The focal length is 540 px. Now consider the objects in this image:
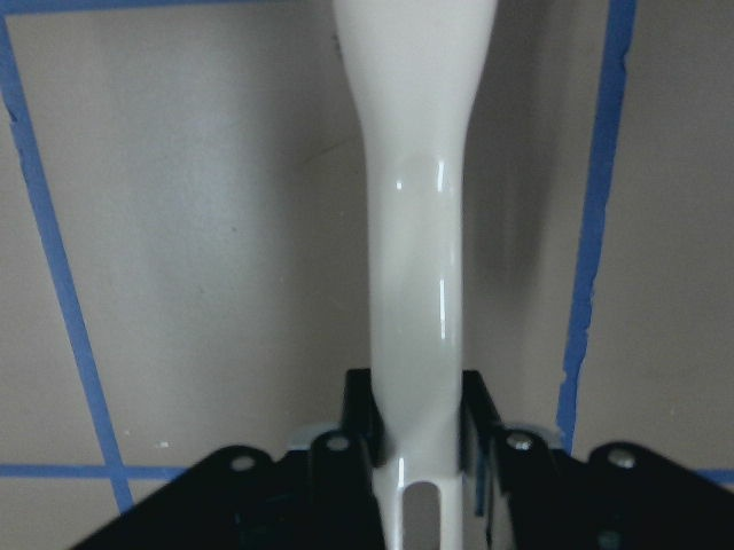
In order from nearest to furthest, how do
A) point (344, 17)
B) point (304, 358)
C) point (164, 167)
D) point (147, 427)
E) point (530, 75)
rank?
point (344, 17) < point (530, 75) < point (164, 167) < point (304, 358) < point (147, 427)

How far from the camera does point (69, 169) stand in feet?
0.766

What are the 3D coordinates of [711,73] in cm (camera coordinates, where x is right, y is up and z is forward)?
(12.8, 7.7, 20.4)

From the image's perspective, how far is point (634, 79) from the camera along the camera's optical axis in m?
0.207

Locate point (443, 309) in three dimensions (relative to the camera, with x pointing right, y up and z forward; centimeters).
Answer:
(1.7, -0.9, 13.7)

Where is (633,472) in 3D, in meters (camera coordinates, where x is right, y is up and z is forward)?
(0.050, -0.039, 0.103)

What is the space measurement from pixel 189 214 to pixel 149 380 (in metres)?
0.094

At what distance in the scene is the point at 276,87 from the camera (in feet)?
0.707

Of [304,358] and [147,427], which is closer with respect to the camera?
[304,358]

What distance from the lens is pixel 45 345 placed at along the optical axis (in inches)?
10.59

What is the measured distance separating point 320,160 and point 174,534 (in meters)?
0.165

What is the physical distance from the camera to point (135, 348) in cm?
26.7

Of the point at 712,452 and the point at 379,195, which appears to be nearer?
the point at 379,195

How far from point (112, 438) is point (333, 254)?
0.538ft

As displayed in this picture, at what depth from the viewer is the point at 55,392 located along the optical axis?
28.0 cm

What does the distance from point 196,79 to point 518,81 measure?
12.8 cm

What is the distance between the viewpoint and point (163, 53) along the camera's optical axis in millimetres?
213

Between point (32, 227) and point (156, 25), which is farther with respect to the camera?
point (32, 227)

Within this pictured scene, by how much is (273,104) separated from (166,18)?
0.167 ft

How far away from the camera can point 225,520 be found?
0.093 m

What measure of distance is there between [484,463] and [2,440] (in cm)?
29.2

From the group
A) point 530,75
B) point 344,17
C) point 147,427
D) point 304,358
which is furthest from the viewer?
point 147,427

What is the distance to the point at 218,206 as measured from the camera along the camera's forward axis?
0.775 ft
